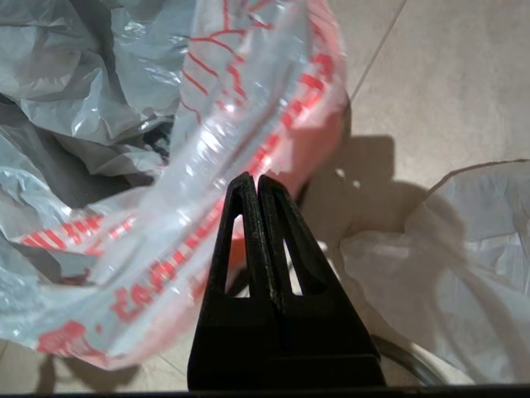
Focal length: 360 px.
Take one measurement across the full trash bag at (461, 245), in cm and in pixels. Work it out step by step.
Physical size: about 18.2 cm
Edges: (461, 170), (461, 370)
Size in pixels = 370 - 170 = 200 px
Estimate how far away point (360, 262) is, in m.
0.382
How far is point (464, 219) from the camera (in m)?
0.320
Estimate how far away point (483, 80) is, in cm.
37.5
